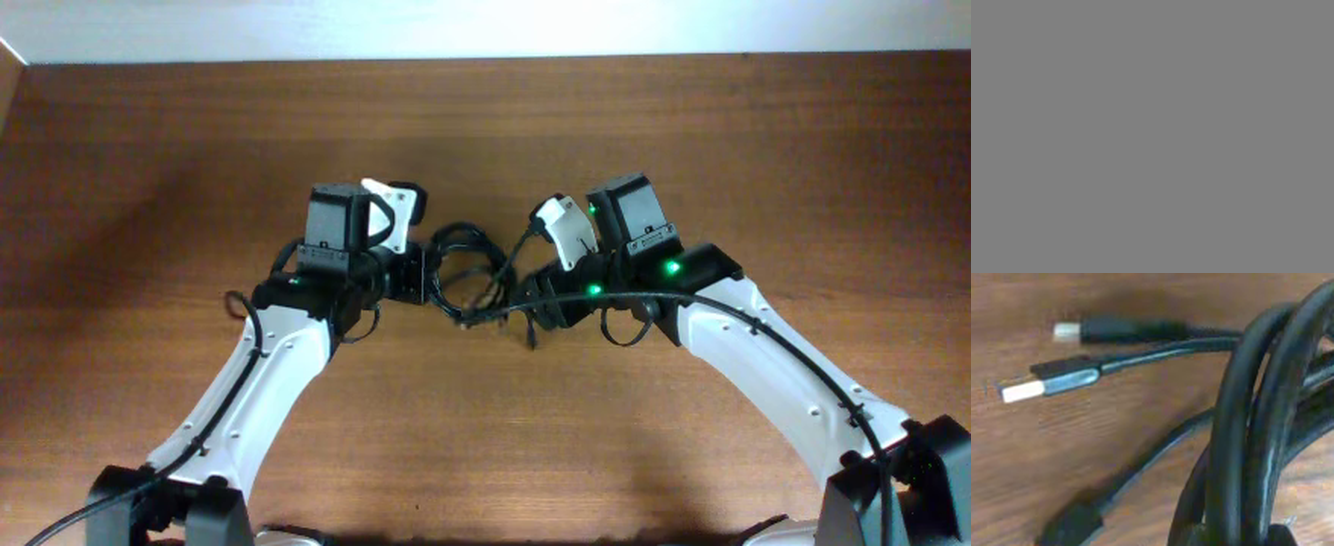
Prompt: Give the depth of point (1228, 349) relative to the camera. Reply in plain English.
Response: Approximately 0.229 m.

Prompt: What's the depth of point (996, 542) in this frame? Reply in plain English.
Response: That's 0.208 m.

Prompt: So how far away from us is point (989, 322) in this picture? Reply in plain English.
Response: It's about 0.216 m away.

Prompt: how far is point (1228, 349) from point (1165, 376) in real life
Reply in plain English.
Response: It comes to 0.030 m.

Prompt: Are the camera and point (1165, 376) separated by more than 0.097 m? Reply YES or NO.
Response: YES

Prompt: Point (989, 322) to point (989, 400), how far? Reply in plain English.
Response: I get 0.030 m.

